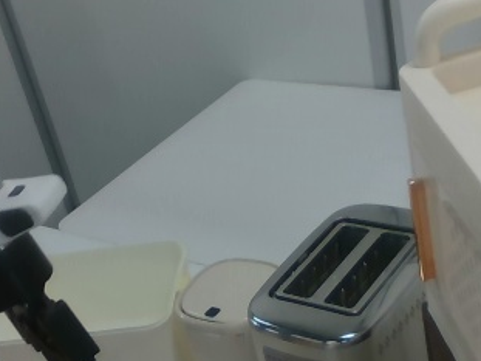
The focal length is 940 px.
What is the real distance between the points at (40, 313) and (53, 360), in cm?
11.4
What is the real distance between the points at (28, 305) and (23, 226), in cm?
8.0
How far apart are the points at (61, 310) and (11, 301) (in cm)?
4.9
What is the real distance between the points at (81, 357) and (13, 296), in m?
0.081
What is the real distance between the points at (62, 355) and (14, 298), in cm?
6.7
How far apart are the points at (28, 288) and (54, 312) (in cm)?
3.7
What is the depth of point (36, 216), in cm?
79.4
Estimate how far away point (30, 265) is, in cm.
84.0
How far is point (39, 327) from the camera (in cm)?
85.1
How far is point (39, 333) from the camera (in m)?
0.857
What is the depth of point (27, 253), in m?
0.839
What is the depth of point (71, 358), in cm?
82.5
